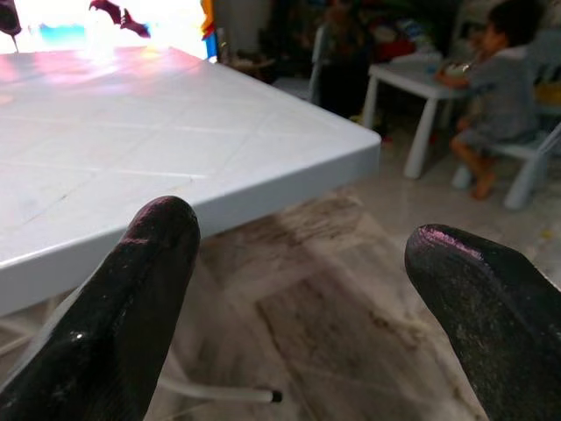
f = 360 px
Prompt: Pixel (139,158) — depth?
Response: 14.4 inches.

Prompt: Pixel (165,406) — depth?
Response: 33.6 inches.

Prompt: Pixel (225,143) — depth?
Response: 15.6 inches.

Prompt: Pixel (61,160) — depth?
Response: 14.1 inches.

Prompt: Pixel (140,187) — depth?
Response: 12.4 inches.

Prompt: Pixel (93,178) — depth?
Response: 12.9 inches.

